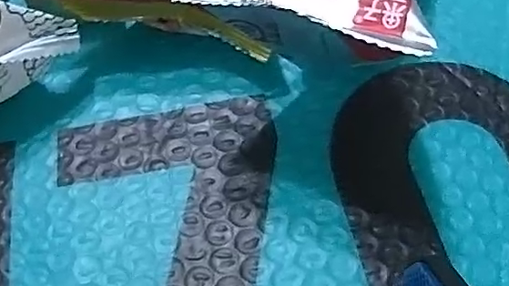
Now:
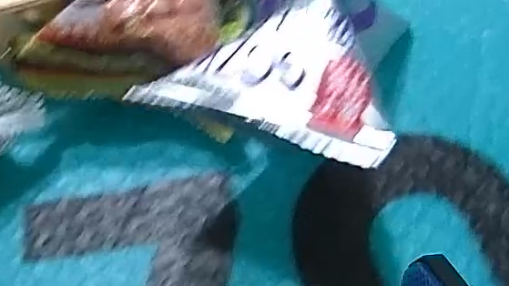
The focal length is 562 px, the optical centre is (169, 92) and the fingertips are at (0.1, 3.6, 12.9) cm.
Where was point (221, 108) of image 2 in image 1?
[263, 20]
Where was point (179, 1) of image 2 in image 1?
out of view
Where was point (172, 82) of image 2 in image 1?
out of view
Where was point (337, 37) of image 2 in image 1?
out of view
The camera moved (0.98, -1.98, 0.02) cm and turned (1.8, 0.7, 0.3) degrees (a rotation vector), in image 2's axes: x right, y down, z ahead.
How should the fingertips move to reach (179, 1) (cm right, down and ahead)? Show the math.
Same point in image 1: out of view, so can't triangulate
Depth ≈ 18.3 cm
Right of the camera = (x - centre x) * depth / focal length = (179 - 169) * 18.3 / 562 = 0.3 cm
Down from the camera = (y - centre y) * depth / focal length = (1 - 92) * 18.3 / 562 = -3.0 cm
Offset = (right, down, depth) - fingertips = (0.3, -3.0, 18.3) - (0.1, 3.6, 12.9) = (0.2, -6.6, 5.4) cm
Between the fingers? no
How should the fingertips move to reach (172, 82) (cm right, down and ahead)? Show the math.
Same point in image 1: out of view, so can't triangulate
Depth ≈ 15.5 cm
Right of the camera = (x - centre x) * depth / focal length = (172 - 169) * 15.5 / 562 = 0.1 cm
Down from the camera = (y - centre y) * depth / focal length = (82 - 92) * 15.5 / 562 = -0.3 cm
Offset = (right, down, depth) - fingertips = (0.1, -0.3, 15.5) - (0.1, 3.6, 12.9) = (0.0, -3.9, 2.6) cm
Between the fingers? no
